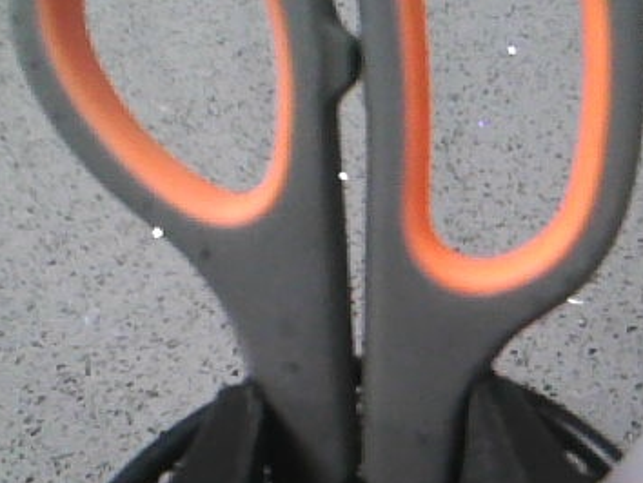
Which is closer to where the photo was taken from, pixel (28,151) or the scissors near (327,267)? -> I'd say the scissors near (327,267).
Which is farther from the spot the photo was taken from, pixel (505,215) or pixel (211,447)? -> Pixel (505,215) sits farther back.
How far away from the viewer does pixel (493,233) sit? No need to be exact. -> Around 29cm.
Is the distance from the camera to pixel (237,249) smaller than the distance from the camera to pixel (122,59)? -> yes
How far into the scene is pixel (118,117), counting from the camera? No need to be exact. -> About 10cm.
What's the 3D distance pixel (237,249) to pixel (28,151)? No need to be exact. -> Just about 28cm.
